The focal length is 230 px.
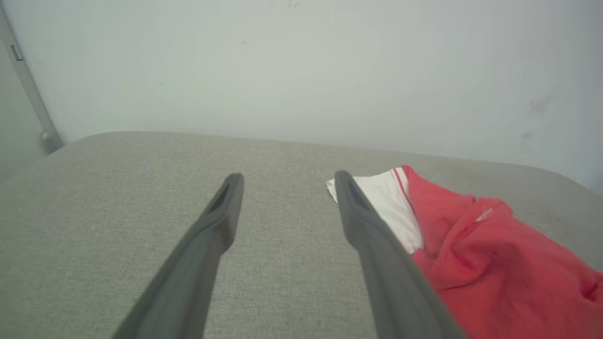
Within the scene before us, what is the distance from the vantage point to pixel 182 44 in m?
0.537

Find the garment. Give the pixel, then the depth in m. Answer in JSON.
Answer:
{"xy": [485, 263], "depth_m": 0.164}

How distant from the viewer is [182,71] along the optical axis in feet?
1.871

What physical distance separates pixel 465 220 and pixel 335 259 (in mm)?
125

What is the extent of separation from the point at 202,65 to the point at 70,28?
314 millimetres

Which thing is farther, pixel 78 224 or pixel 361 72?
pixel 361 72

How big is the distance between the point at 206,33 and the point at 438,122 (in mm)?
655

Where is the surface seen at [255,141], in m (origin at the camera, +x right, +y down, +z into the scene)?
(-0.090, -0.044, 0.474)

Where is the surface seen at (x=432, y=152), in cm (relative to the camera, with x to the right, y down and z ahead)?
(41.2, -3.1, 70.7)

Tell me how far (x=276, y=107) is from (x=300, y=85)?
0.085 meters

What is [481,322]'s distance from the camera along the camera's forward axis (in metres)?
0.158

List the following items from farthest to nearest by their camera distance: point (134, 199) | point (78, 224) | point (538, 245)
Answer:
point (134, 199) > point (78, 224) > point (538, 245)

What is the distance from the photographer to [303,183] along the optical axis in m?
0.345

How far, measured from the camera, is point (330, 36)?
21.13 inches

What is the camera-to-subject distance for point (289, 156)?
0.419 m

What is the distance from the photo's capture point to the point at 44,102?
0.601 metres

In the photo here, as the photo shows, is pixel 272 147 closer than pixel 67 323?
No

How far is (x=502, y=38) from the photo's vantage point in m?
0.544
